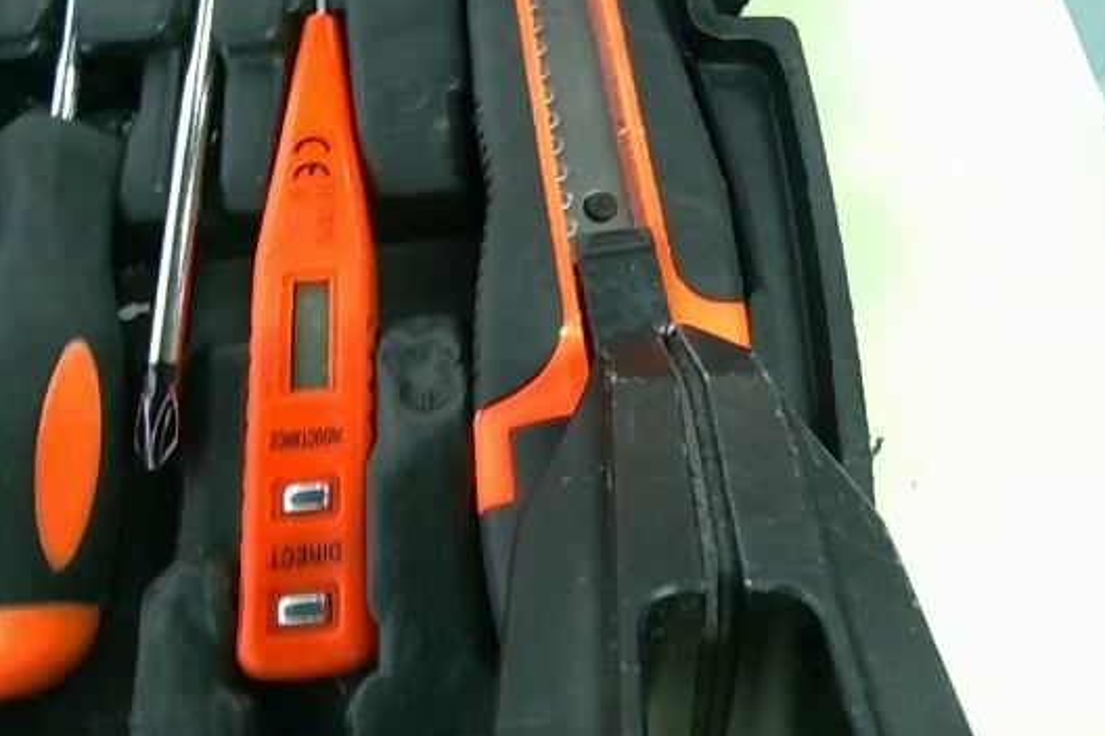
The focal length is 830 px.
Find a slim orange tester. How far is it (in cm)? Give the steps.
Position in the image: (304, 375)
Edges: (252, 311), (375, 311)
Size in the image = 375 - 252 = 123 px
Actual size ≈ 1.7 cm
Distance = focal length × actual size / size in the image = 830 × 1.7 / 123 = 11.5 cm
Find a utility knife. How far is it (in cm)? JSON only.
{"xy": [561, 185], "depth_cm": 12.1}
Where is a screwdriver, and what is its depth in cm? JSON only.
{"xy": [26, 415], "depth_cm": 11.0}
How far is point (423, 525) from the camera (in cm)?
10.9
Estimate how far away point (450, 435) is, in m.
0.115
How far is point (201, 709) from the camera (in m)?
0.100
